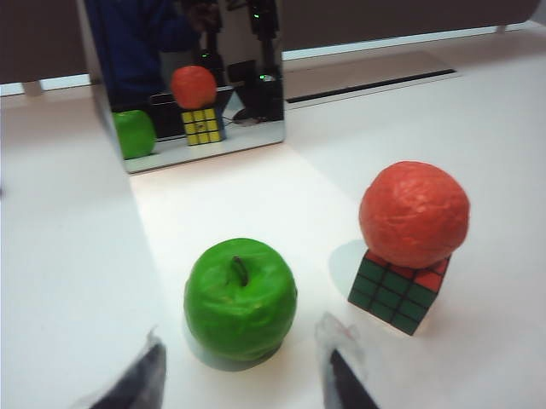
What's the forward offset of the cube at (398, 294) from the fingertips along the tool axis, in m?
Close to 0.161 m.
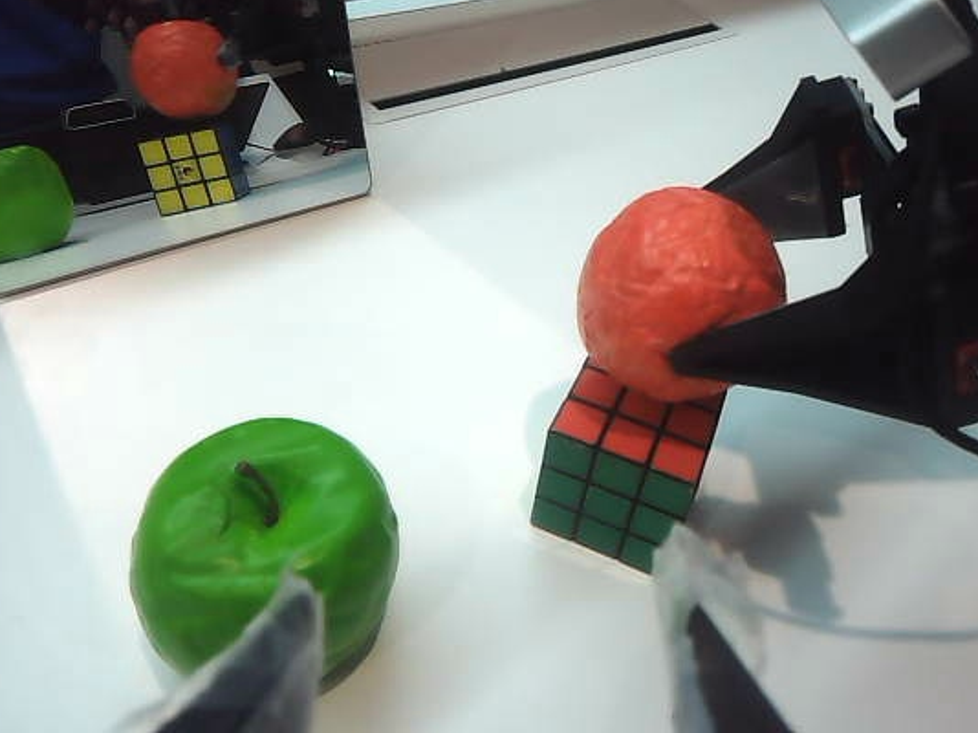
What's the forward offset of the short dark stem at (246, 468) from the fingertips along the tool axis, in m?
Close to 0.123 m.
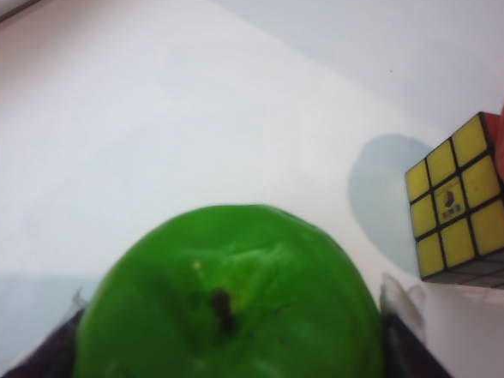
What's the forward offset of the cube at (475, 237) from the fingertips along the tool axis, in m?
Close to 0.052 m.
